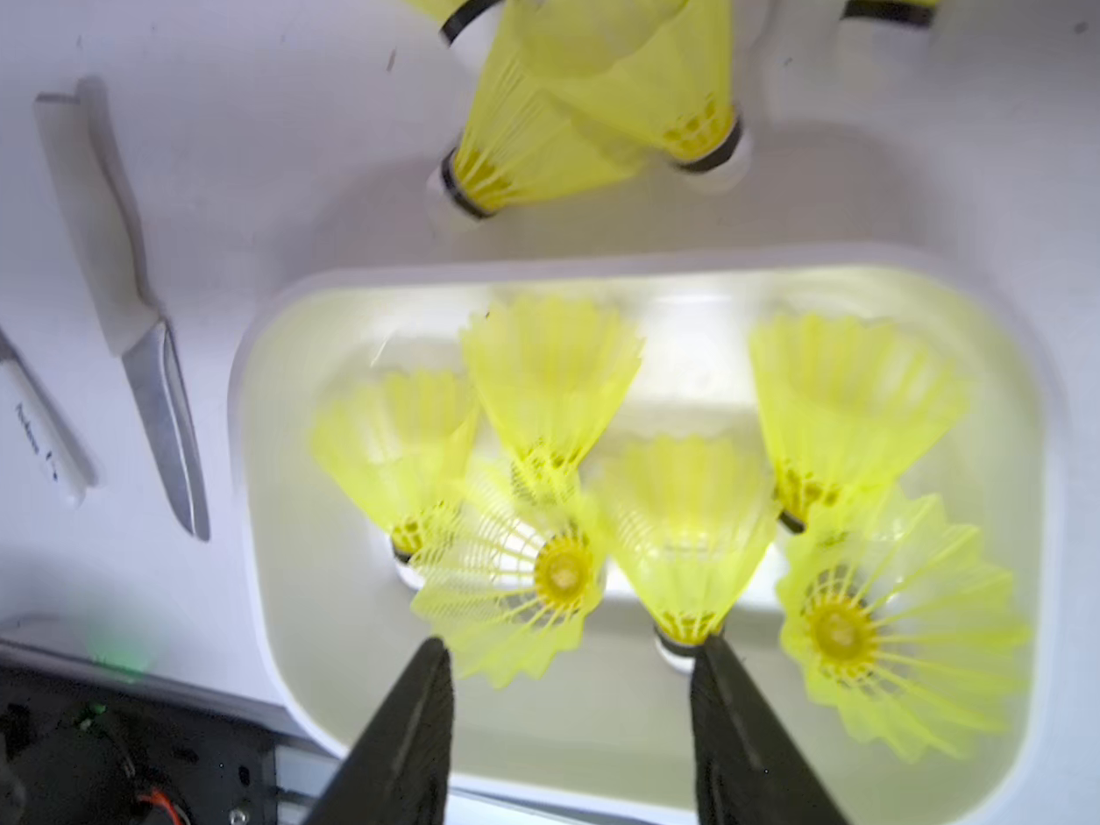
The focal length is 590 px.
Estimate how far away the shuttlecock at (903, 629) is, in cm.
17.4
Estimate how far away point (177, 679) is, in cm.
30.4
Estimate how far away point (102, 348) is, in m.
0.286
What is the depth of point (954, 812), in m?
0.164
